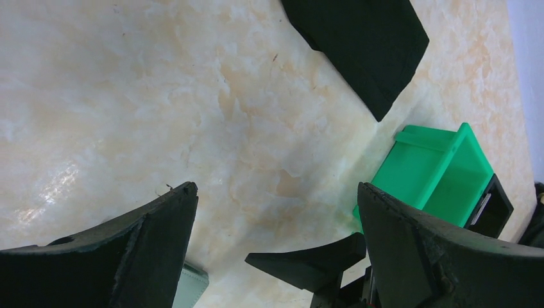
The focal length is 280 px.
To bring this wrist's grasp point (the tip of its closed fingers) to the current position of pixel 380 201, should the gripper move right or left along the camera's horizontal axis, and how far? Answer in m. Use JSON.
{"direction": "right", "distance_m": 0.044}

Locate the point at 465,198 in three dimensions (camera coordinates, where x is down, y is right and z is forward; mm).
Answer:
(60, 256, 372)

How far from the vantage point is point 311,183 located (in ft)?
1.063

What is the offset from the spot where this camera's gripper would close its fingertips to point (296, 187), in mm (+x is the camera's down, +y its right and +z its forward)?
(19, 23, 166)

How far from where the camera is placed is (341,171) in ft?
1.127

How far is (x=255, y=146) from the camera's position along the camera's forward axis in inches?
10.96

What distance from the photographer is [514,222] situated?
0.658 m

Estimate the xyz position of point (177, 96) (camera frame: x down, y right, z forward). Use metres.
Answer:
(-0.048, -0.084, 0.233)

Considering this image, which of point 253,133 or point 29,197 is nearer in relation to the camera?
point 29,197

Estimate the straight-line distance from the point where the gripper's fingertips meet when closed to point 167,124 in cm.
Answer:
13.3

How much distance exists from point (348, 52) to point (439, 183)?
0.812 feet

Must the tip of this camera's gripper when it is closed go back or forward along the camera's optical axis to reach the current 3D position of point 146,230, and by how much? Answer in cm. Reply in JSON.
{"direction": "back", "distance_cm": 5.7}

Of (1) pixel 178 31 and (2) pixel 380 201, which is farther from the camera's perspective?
(1) pixel 178 31

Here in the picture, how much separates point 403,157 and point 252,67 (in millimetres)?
224

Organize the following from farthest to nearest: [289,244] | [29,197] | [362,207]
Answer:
1. [289,244]
2. [29,197]
3. [362,207]

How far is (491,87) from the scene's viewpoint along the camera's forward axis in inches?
18.51

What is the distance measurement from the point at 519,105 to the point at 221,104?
0.600 metres

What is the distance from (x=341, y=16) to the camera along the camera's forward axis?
281 millimetres

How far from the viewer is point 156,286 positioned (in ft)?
0.330

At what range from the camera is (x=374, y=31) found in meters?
0.304

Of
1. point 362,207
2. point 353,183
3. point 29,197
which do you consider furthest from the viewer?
point 353,183

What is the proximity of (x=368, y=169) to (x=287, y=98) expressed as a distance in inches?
6.24

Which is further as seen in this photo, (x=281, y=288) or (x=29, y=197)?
(x=281, y=288)

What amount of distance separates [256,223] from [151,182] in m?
0.117

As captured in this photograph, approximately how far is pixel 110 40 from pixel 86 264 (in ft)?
0.632

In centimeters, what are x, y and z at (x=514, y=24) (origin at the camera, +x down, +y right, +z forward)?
(-21.6, 39.7, 45.8)

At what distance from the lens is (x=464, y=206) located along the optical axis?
0.368m
